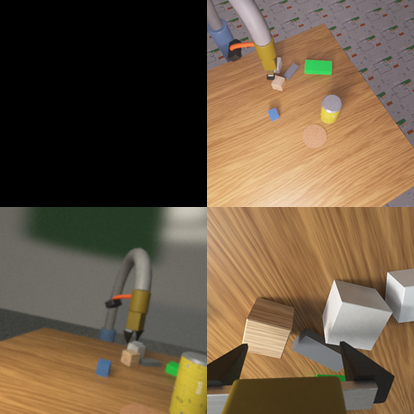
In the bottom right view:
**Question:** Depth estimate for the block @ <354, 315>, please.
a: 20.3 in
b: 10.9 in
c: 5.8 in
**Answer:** c

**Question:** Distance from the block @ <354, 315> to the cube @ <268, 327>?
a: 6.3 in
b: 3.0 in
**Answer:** b

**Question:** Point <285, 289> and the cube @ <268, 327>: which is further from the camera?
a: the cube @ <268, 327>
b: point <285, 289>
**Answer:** b

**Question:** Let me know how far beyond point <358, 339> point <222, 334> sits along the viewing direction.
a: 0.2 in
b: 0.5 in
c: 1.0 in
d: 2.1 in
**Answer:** d

